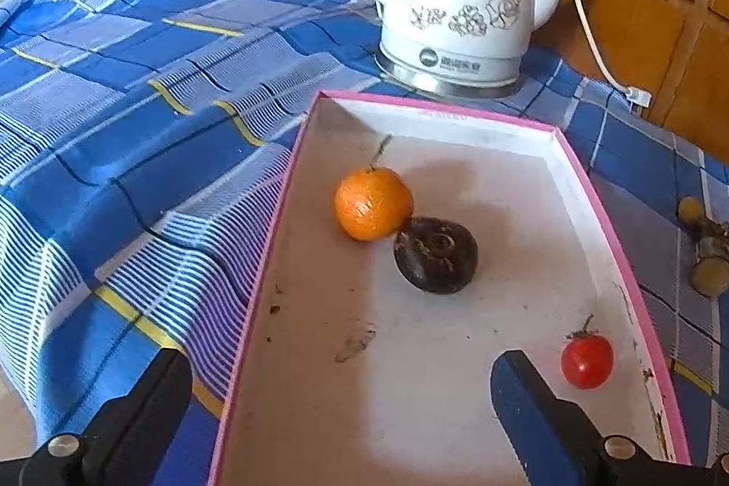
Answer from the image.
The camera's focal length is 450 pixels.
- Spin the picture half a turn in its own plane. Which side of the small red tomato at x=587, y=360 is the orange at x=372, y=204 on then, left or right?
- right
- A helper must lay a rope straight from the camera to one object. Which requires the longest rope, the white kettle or the dark purple fruit at x=434, y=262?
- the white kettle
- If a grayscale depth render shows close things white and distant things black, which would be blacker, the dark purple fruit at x=434, y=262 or the white kettle?
- the white kettle
- If the camera photo were rotated 180 degrees, which side of the orange at x=372, y=204 would the small red tomato at x=587, y=360 appear on: left or right?
- left
